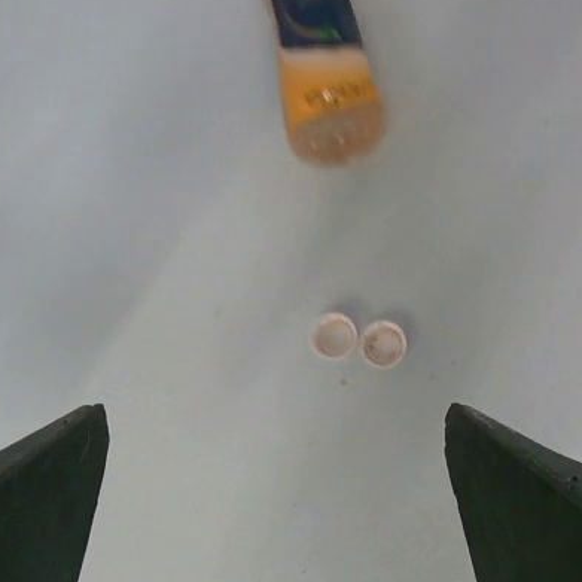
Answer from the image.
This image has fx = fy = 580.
If the image is read out row by row starting from the top, is the white cap at (383,338) reached before the bottle at (334,109)?
no
After a quarter turn to the right, which edge would the white cap at (383,338) be closer to, the bottom or top?
bottom
